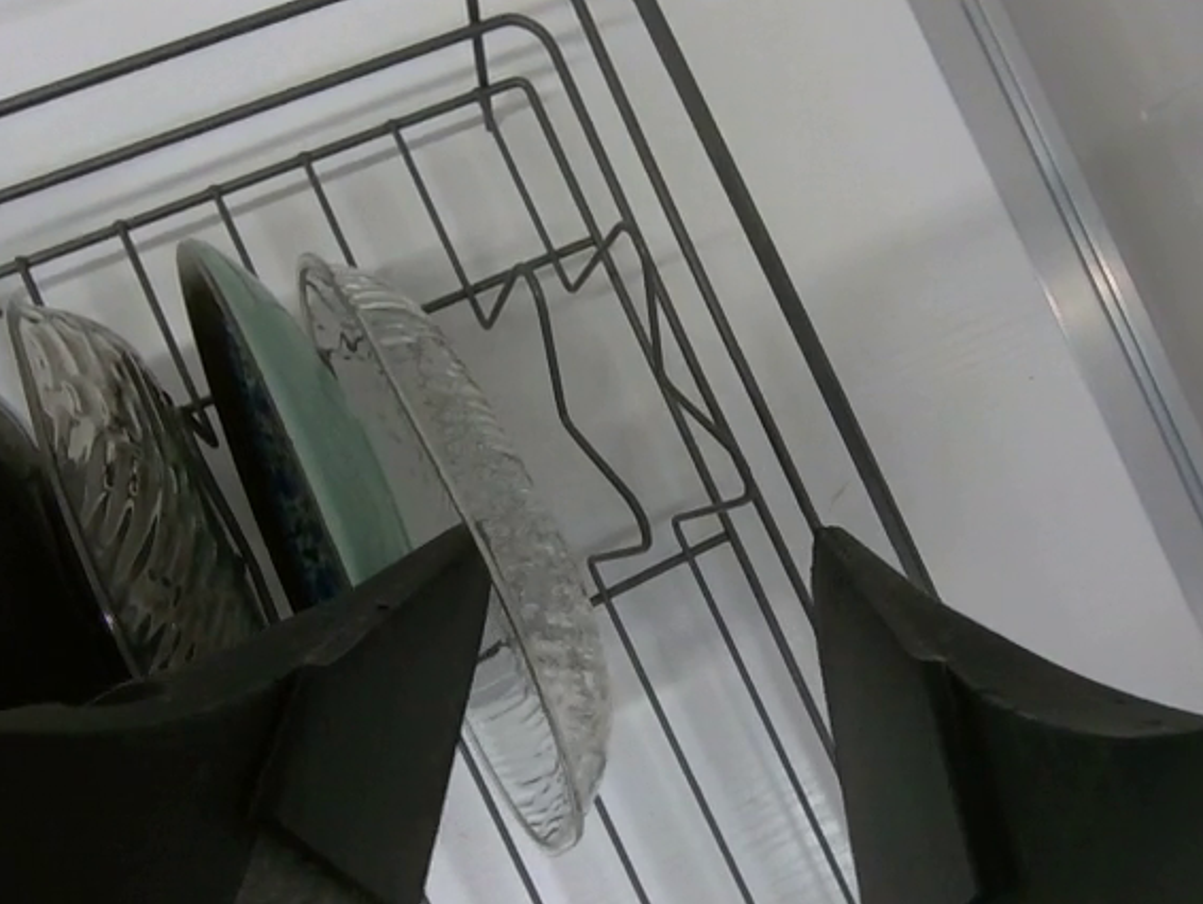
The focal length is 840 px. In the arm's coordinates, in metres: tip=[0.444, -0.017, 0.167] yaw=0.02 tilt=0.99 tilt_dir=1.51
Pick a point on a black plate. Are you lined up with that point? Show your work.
Black plate: at (7, 594)
Going straight down, the gripper lands at: (618, 539)
Error right in the picture ≈ -0.114 m
Error up in the picture ≈ -0.009 m
Picture right, in the arm's axes = (cos(yaw), sin(yaw)) = (cos(0.02), sin(0.02)) = (1.000, 0.020)
Picture up, in the arm's axes = (-sin(yaw), cos(yaw)) = (-0.020, 1.000)
Move = error right × picture right + error up × picture up = -0.114 × (1.000, 0.020) + (-0.009) × (-0.020, 1.000) = (-0.114, -0.011) m
Goal = tip + move = (0.444, -0.017) + (-0.114, -0.011) = (0.330, -0.028) m
Length of the move = √((-0.114)² + (-0.011)²) = 0.115 m
Lined up (within 0.02 m)? 0.115 ≥ 0.02, so no
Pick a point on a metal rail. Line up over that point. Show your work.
Metal rail: at (1108, 296)
Going straight down, the gripper lands at: (618, 539)
Error right in the picture ≈ 0.198 m
Error up in the picture ≈ 0.097 m
Picture right, in the arm's axes = (cos(yaw), sin(yaw)) = (cos(0.02), sin(0.02)) = (1.000, 0.020)
Picture up, in the arm's axes = (-sin(yaw), cos(yaw)) = (-0.020, 1.000)
Move = error right × picture right + error up × picture up = 0.198 × (1.000, 0.020) + 0.097 × (-0.020, 1.000) = (0.196, 0.101) m
Goal = tip + move = (0.444, -0.017) + (0.196, 0.101) = (0.640, 0.084) m
Length of the move = √(0.196² + 0.101²) = 0.220 m
Already lined up (within 0.02 m)? 0.220 ≥ 0.02, so no
